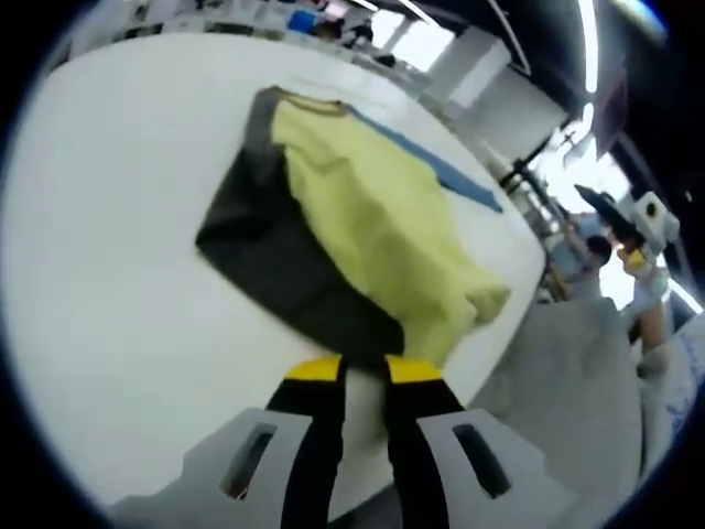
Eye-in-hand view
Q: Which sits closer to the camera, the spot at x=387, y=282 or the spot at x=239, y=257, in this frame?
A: spot at x=239, y=257
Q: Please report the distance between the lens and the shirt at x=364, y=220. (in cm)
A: 16.2
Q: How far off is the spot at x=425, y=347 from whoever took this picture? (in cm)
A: 11.6
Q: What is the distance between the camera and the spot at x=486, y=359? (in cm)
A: 19.3
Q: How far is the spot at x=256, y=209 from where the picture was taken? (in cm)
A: 13.8
